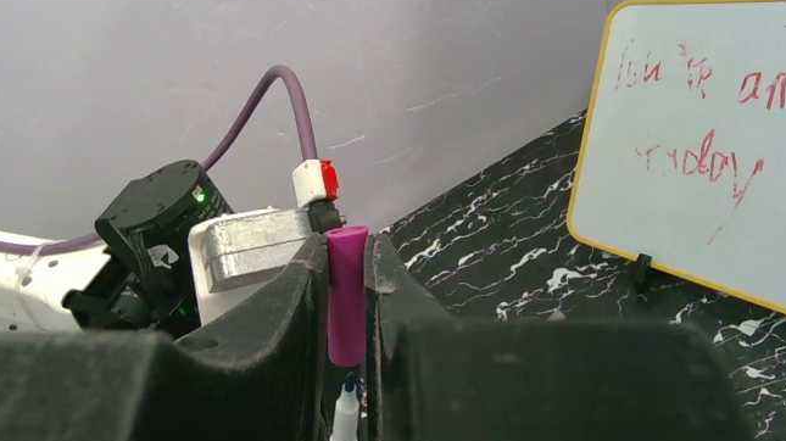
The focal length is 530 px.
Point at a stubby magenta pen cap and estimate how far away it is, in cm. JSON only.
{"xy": [346, 238], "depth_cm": 13.9}
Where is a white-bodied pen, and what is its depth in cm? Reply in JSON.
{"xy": [346, 439], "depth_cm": 23.1}
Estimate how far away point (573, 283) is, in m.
0.611
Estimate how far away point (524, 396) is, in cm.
3.2
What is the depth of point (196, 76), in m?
0.674
